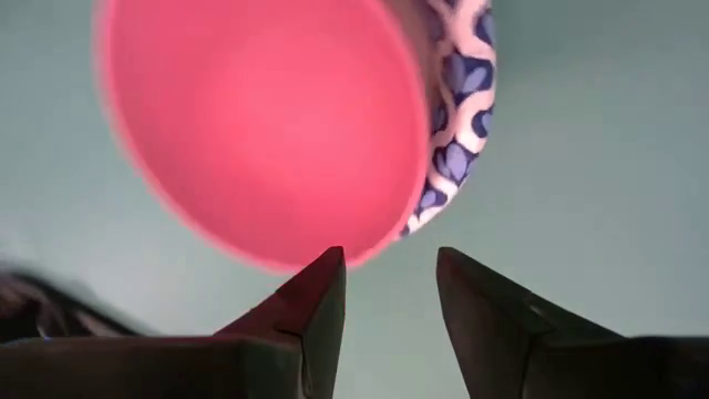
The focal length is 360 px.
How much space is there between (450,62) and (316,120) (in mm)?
84

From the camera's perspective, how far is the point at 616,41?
0.16m

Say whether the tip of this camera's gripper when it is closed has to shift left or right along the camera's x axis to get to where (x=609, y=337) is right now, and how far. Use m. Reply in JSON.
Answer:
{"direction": "right", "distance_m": 0.031}

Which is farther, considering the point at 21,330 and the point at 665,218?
the point at 21,330

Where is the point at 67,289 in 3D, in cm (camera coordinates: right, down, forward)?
(-41.5, 12.3, 50.6)

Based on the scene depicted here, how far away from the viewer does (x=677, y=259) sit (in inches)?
7.92

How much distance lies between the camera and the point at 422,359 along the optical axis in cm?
32.3

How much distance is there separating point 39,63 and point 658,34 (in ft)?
1.36

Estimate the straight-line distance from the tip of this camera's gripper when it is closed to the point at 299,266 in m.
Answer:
0.08

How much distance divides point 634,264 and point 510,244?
0.07 m

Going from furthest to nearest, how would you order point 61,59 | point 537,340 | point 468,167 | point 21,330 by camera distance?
1. point 21,330
2. point 61,59
3. point 468,167
4. point 537,340

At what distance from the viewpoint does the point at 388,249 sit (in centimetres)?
27.3

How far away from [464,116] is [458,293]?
8.9 cm

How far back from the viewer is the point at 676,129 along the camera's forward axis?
0.17 metres

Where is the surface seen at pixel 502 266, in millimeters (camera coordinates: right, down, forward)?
(99, 43, 245)

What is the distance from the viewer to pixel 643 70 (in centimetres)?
16.5

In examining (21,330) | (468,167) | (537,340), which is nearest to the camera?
(537,340)

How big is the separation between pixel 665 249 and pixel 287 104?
229 mm

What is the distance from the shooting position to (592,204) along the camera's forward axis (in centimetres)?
20.3

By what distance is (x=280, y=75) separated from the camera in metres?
0.19

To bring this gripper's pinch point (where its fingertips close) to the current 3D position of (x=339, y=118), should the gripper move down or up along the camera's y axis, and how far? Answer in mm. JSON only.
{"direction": "up", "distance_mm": 66}

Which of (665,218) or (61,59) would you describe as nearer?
(665,218)

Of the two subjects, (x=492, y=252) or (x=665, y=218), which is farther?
(x=492, y=252)

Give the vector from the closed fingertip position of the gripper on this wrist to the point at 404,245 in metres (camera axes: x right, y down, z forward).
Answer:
(0.025, 0.012, 0.156)

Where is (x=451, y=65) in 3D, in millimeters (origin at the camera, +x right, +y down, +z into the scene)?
(38, -55, 144)

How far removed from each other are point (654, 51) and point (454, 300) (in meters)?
0.16

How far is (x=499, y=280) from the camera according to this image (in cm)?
8.2
